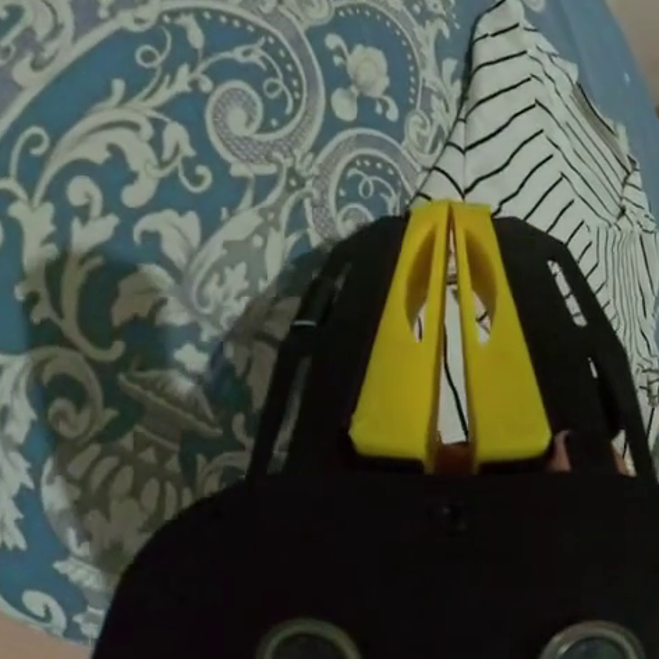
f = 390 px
camera depth of the surface at (255, 68): 20.8 centimeters.
viewer distance to the surface at (445, 155): 28.2 centimeters.
deeper of the surface at (167, 55) and the surface at (397, 36): The surface at (397, 36).
depth order the surface at (190, 450) vs the surface at (652, 388) - farther: The surface at (652, 388).
depth at the surface at (169, 68): 18.3 centimeters.
straight-line distance the surface at (397, 36) to the surface at (190, 450): 33.1 centimeters.
